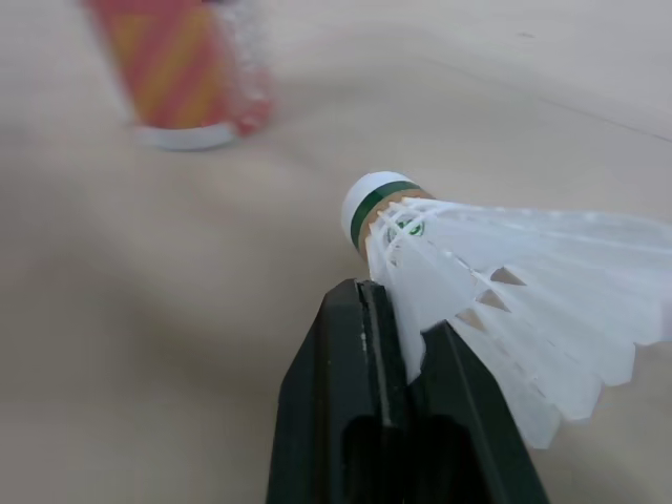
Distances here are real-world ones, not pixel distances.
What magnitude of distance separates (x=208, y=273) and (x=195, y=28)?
0.278ft

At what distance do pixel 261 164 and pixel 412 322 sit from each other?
0.336 ft

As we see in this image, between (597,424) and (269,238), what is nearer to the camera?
(597,424)

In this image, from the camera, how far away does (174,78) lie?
5.79 inches

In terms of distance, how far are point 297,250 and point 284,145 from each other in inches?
2.34

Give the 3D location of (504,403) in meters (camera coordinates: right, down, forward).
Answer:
(0.025, 0.023, 0.062)

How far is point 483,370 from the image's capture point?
6.5 centimetres

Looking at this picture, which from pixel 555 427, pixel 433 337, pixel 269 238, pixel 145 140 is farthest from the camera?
pixel 145 140

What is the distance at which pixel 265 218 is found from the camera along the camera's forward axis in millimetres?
133

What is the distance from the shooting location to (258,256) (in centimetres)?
12.1

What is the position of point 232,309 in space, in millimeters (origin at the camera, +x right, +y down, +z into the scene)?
(-28, 14, 107)

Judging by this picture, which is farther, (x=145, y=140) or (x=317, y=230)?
(x=145, y=140)

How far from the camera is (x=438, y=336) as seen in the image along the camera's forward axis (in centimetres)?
7.0

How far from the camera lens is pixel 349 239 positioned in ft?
0.40

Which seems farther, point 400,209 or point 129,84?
point 129,84

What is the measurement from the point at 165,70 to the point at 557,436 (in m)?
0.16

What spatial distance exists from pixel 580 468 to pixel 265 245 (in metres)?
0.09

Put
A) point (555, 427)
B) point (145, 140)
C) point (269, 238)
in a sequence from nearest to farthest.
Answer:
point (555, 427) < point (269, 238) < point (145, 140)

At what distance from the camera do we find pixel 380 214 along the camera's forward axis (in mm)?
107

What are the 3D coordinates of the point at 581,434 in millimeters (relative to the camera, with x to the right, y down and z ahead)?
(51, 37, 85)

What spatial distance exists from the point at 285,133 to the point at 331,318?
0.12 meters

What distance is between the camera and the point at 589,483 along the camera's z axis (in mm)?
78

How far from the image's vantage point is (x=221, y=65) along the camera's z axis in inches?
5.87
